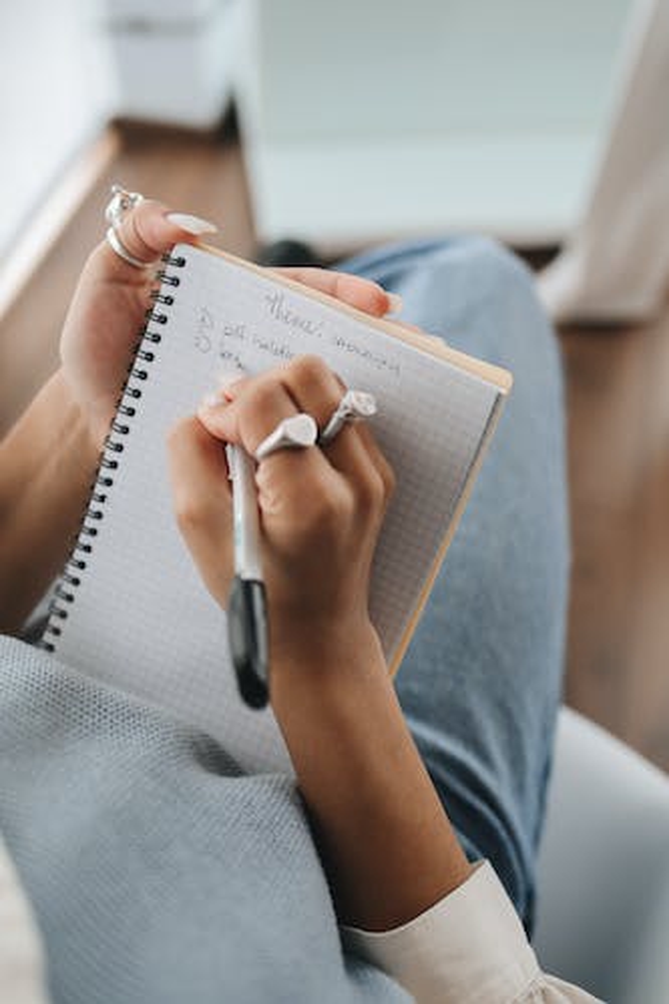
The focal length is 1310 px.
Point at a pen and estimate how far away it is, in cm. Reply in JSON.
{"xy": [248, 585], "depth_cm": 46.5}
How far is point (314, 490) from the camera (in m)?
0.49
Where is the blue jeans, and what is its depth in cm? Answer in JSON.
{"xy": [495, 563], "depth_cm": 77.9}
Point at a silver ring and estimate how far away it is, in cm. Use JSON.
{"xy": [115, 221], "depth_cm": 52.3}
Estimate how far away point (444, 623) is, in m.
0.76
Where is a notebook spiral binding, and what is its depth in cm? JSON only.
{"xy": [111, 456], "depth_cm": 54.3}
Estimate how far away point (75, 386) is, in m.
0.55
